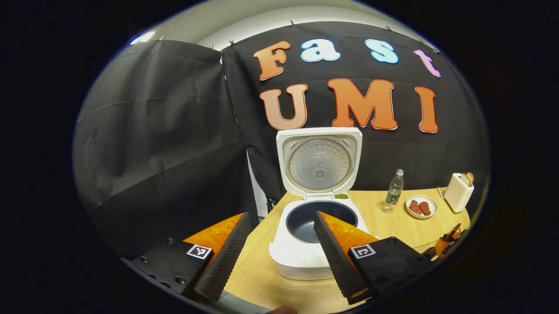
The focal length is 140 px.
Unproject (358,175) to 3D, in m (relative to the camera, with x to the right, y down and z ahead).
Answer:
(0.458, 0.105, 0.718)

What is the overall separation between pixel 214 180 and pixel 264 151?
48.5 cm

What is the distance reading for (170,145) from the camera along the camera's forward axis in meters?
0.54

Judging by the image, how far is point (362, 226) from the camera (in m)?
0.28

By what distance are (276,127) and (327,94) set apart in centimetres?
42.8

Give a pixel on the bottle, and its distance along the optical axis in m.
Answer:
(395, 189), 0.401 m

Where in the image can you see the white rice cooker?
(305, 257)

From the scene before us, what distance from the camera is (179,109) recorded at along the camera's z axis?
58.1cm

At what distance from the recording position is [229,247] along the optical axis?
0.08 meters

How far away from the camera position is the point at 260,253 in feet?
1.32

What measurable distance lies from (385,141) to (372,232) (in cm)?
50.9

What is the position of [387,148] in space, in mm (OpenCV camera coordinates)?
(570, -68, 579)

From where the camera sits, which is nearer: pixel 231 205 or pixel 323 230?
pixel 323 230

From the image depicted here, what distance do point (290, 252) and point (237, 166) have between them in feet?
2.90

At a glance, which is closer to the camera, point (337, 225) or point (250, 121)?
point (337, 225)

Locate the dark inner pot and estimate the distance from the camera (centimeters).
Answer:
(304, 222), 44.6 centimeters

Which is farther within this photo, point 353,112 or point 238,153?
point 238,153

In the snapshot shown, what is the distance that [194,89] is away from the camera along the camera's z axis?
0.67 metres

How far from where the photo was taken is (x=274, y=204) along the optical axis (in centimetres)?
128.2

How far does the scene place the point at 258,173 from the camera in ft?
3.85
